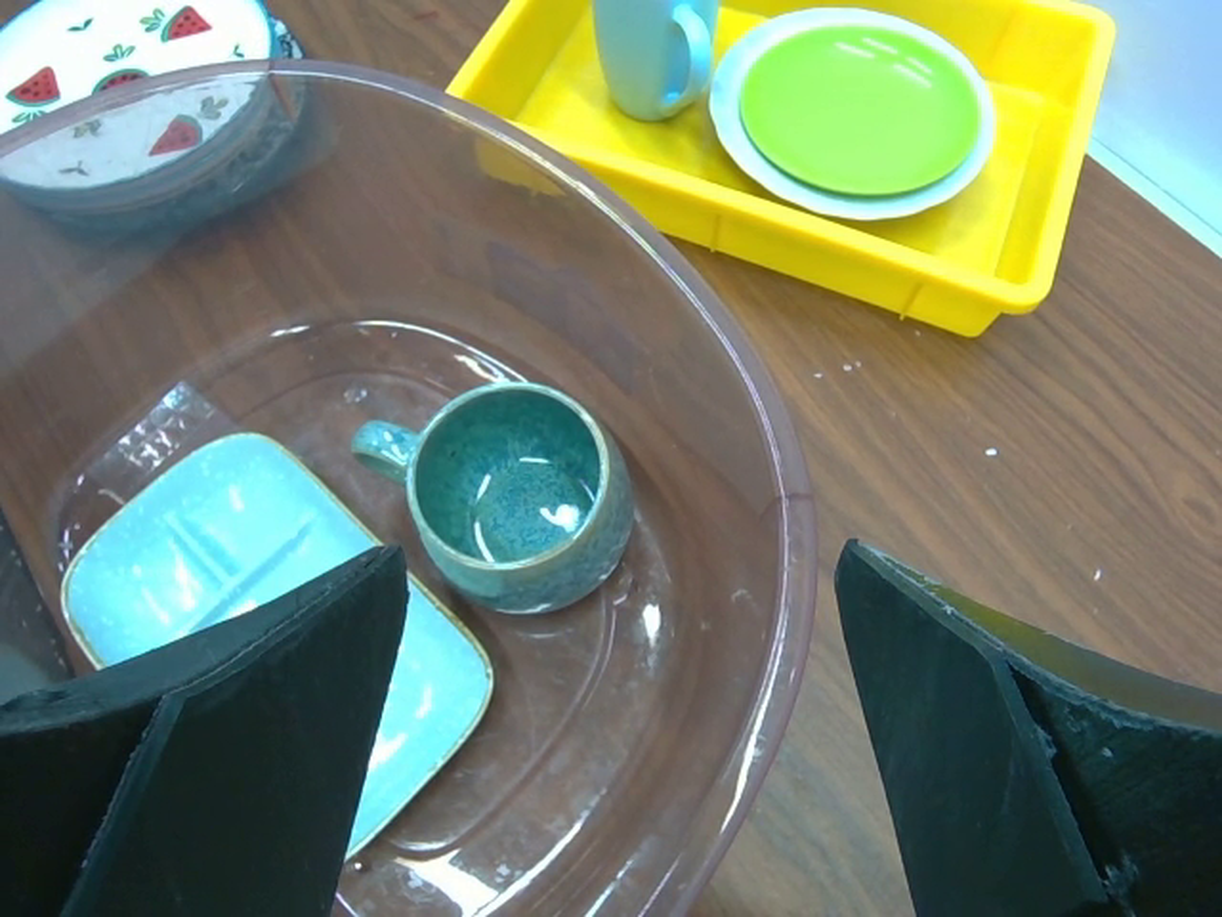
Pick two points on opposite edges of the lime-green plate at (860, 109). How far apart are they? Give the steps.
Real span: about 15.2 cm
Edge pixels: (741, 110), (980, 110)
Span in the image = 980 - 741 = 239 px
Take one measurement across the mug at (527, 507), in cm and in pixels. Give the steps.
Real span: about 10.9 cm
Edge pixels: (451, 403), (589, 591)
Span in the image = sqrt((589 - 451)^2 + (591 - 403)^2) = 233 px
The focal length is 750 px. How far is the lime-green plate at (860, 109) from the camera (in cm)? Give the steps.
Depth = focal length * real span / span in the image = 750 * 15.2 / 239 = 47.7 cm
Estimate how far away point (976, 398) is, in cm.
44.6
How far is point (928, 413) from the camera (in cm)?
44.3
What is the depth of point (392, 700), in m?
0.36
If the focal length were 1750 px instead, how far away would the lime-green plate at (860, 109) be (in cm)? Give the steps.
Depth = focal length * real span / span in the image = 1750 * 15.2 / 239 = 111.3 cm
